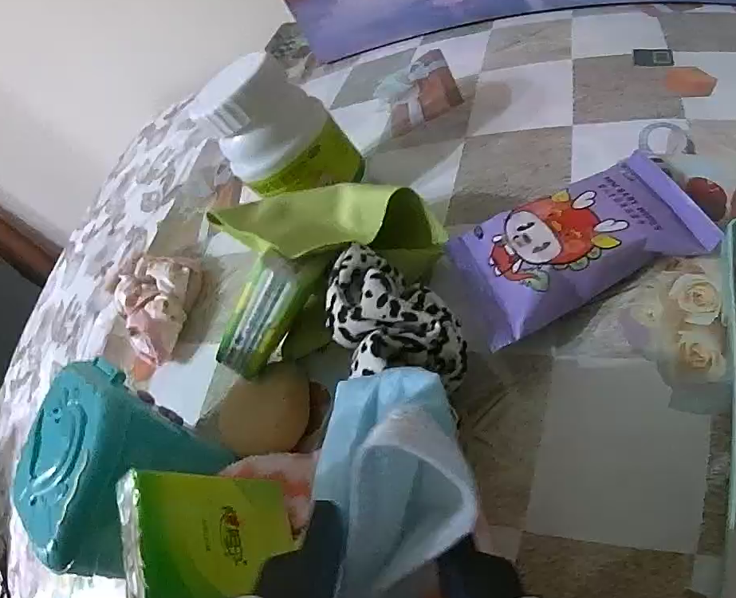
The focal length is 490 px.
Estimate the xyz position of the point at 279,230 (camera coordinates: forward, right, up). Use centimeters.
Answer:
(20.6, -3.7, 3.0)

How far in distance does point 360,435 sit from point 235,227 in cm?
12.0

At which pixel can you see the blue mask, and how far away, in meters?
(398, 462), 0.107 meters

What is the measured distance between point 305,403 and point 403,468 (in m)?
0.114

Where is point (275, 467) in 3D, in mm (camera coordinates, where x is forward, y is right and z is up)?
(183, -37, -66)

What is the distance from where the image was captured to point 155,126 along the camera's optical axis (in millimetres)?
623

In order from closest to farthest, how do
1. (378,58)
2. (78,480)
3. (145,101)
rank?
(78,480) < (378,58) < (145,101)

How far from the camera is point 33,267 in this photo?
124.9 cm

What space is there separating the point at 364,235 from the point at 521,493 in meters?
0.119

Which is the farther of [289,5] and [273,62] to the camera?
[289,5]

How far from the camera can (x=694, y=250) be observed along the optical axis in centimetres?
15.4

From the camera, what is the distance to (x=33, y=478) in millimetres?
160

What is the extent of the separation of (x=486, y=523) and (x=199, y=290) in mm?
242

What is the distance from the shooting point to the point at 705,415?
134 mm

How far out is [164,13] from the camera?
50.6cm

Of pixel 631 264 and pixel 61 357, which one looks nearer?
pixel 631 264

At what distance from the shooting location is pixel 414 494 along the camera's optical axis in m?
0.106

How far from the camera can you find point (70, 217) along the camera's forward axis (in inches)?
42.65
